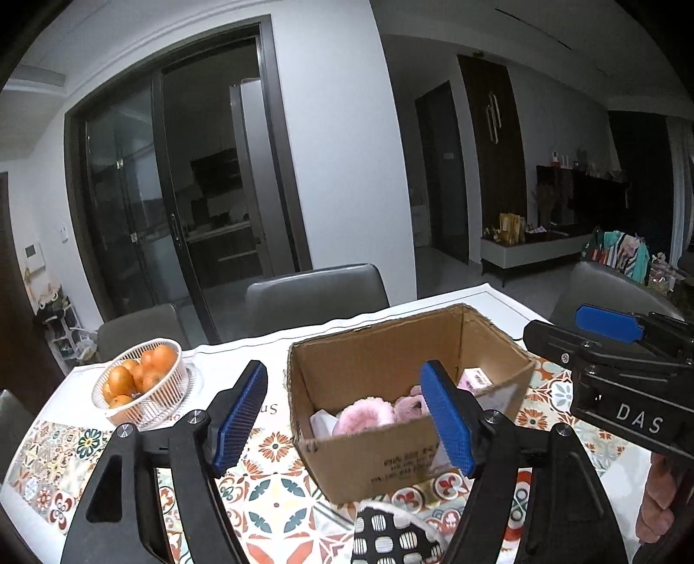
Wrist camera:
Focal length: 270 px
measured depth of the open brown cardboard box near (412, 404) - 0.3 metres.
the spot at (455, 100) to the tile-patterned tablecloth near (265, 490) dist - 3.1 metres.
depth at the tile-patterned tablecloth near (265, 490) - 0.3 metres.
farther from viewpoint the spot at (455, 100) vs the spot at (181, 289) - The spot at (455, 100).
